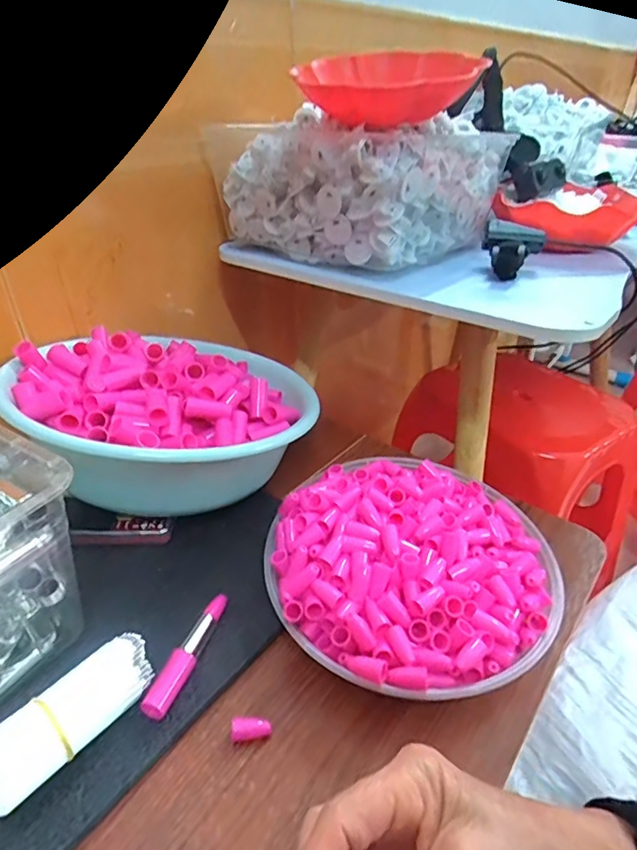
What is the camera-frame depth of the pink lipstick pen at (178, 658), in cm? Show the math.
Edges: (224, 594), (147, 718)
True span across the line of sight ≈ 10.7 cm
Span in pixels = √((224 − 147)² + (718 − 594)²) = 146 px
Focal length ≈ 520 px
Distance from the camera = focal length × true span ÷ span in pixels = 520 × 10.7 ÷ 146 = 38.1 cm
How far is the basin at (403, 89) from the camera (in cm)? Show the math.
Edges: (290, 74), (492, 63)
True span across the line of sight ≈ 21.2 cm
Span in pixels = √((492 − 290)² + (74 − 63)²) = 202 px
Distance from the camera = focal length × true span ÷ span in pixels = 520 × 21.2 ÷ 202 = 54.6 cm
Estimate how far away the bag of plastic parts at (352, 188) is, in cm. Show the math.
Edges: (224, 180), (493, 199)
True span across the line of sight ≈ 34.4 cm
Span in pixels = √((493 − 224)² + (199 − 180)²) = 270 px
Distance from the camera = focal length × true span ÷ span in pixels = 520 × 34.4 ÷ 270 = 66.3 cm
